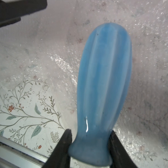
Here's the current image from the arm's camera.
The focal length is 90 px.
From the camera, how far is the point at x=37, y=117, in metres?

0.238 metres

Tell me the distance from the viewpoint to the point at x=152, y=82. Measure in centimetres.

18.9 centimetres

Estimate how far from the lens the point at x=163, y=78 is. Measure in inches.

7.3 inches

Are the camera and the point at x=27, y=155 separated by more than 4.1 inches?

yes

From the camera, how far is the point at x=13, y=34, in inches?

11.8 inches

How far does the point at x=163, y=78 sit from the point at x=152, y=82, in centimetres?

2.2 centimetres

